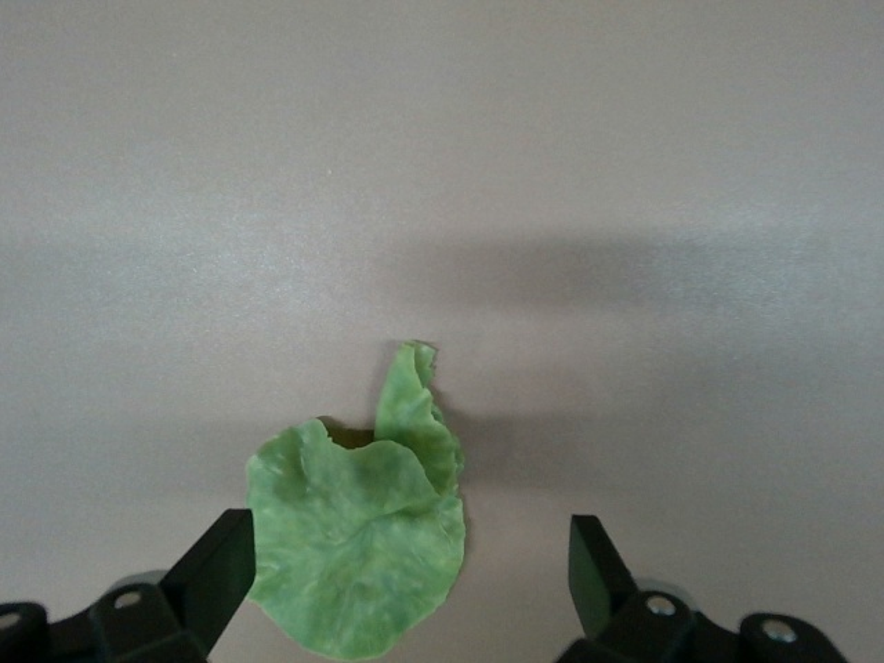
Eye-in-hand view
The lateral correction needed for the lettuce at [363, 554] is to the left.
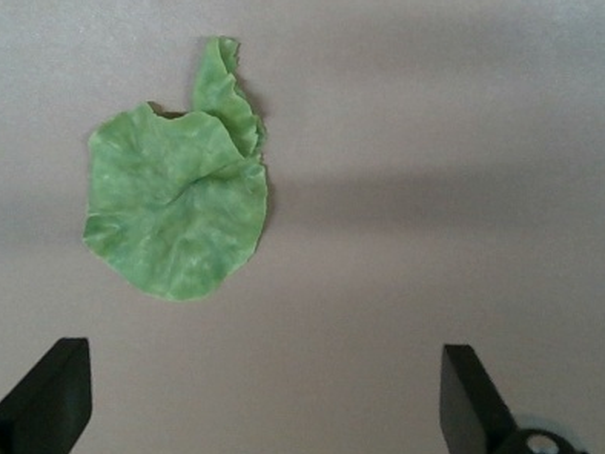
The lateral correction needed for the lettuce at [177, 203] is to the left.
